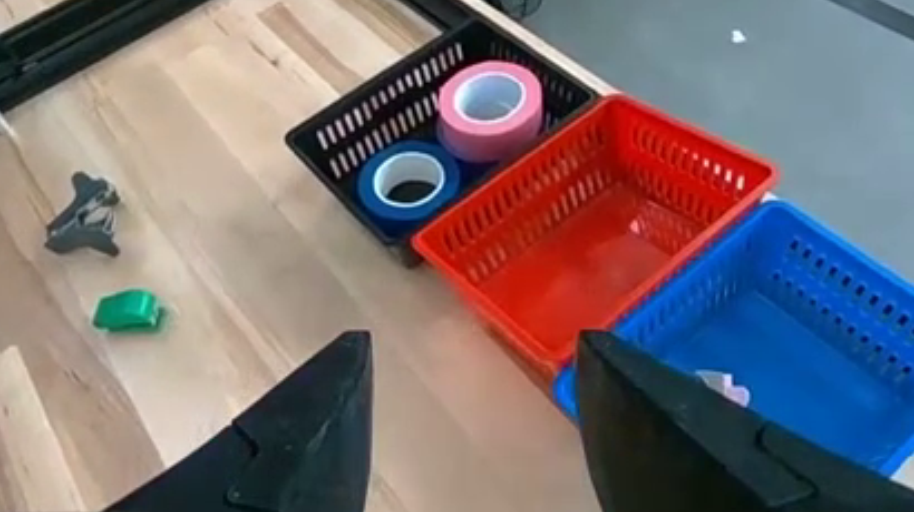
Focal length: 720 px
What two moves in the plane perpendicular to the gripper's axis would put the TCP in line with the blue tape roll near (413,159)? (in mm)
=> left 13, down 59
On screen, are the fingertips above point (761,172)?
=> no
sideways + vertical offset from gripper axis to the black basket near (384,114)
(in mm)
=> left 31, down 37
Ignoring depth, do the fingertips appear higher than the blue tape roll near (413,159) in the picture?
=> no
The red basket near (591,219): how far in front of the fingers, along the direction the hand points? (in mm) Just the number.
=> 310
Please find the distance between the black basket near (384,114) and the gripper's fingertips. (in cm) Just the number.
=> 37.4
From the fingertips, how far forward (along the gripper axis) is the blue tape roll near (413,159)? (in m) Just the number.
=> 0.342
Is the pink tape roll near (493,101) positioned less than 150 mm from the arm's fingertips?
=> no
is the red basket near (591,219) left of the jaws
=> no
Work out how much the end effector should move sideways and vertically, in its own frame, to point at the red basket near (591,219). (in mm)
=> right 93, down 87
